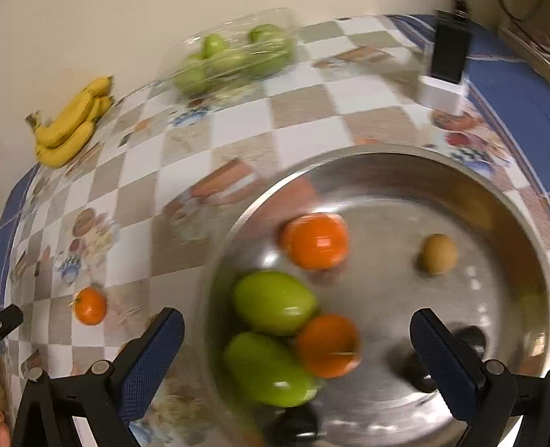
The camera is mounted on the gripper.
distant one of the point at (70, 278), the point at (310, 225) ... the point at (70, 278)
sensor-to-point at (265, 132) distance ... 25.2 cm
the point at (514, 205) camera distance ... 12.4 cm
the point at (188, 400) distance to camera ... 15.9 cm
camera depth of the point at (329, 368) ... 12.5 cm
